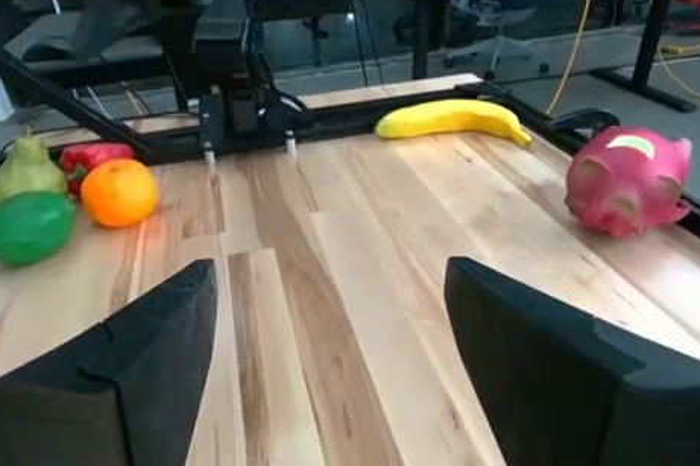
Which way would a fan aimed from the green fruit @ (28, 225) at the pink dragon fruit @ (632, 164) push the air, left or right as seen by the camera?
Right
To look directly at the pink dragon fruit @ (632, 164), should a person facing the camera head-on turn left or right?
Left
